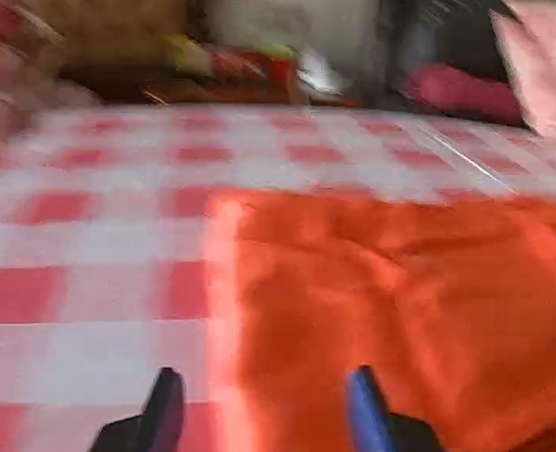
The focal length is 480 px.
Operator: Find the depth of the point at (469,386). In cm, please.
Robot: 19.4
Operator: How far off is the point at (406,30) from whoever took this picture (cm)?
Robot: 132.1
Operator: The point at (195,188) — depth (cm)?
Robot: 38.3
Operator: Identify the one closer to the camera: the point at (340,139) or the point at (500,383).
Robot: point at (500,383)
